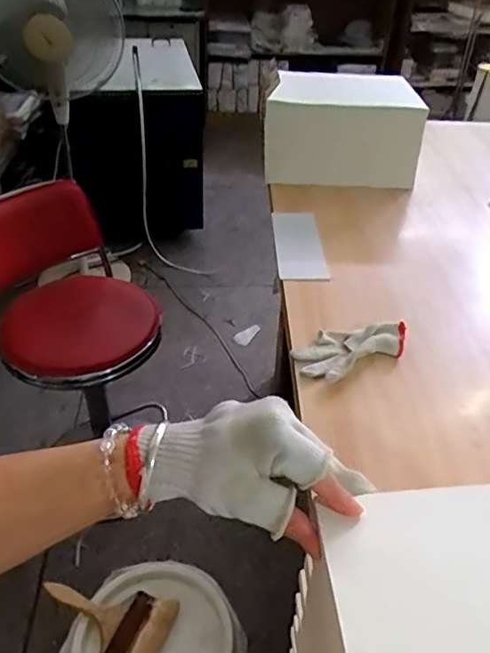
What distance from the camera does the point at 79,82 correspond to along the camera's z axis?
73.49 inches

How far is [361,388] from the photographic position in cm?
81.6

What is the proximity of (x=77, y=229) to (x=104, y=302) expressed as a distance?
196 millimetres

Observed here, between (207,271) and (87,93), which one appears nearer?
(87,93)

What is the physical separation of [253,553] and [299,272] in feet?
2.690

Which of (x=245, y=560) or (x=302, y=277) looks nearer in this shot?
(x=302, y=277)

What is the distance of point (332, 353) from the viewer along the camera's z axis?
0.878 meters

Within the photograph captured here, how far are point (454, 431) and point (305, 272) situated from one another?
1.486 feet

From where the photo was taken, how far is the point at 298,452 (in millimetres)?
318

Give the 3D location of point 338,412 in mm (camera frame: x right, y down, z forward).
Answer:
(136, 125, 795)

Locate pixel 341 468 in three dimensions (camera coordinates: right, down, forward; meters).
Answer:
(0.061, 0.089, 0.344)

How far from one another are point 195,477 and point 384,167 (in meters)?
1.208

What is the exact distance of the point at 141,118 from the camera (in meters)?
2.175

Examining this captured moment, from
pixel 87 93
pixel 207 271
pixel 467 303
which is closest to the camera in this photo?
pixel 467 303

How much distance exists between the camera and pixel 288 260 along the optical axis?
43.19 inches

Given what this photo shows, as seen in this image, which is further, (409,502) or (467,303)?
(467,303)

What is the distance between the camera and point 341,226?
1342 millimetres

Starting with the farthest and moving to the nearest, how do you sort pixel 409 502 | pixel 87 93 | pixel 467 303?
pixel 87 93 → pixel 467 303 → pixel 409 502

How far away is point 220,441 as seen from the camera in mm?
331

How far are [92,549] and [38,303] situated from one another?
665mm

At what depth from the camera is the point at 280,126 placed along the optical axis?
1.270 m

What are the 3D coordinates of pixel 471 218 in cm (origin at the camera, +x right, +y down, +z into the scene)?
(53.6, -25.6, 128.6)

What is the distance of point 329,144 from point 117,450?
3.720 feet
